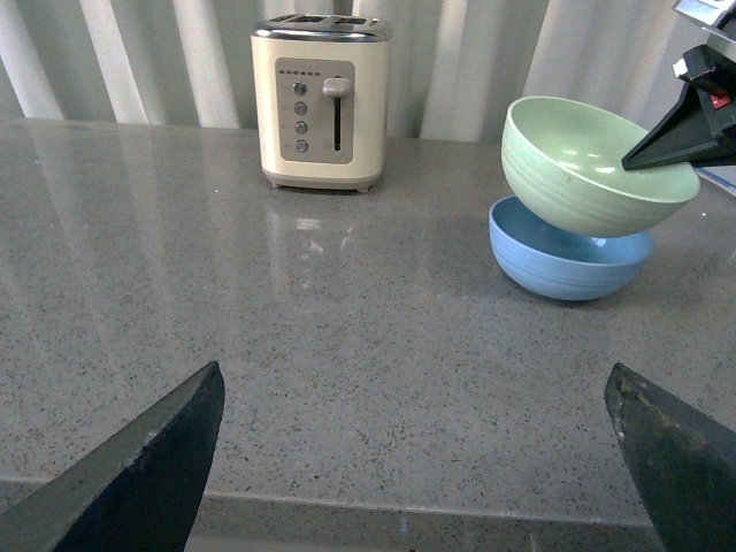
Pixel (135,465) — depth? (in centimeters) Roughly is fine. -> 7 cm
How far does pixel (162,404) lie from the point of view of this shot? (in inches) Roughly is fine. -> 3 in
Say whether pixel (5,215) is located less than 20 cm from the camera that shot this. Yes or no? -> No
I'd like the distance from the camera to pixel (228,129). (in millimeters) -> 806 mm
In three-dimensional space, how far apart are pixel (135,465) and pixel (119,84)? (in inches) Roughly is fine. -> 35 in
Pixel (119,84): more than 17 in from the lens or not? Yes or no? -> Yes
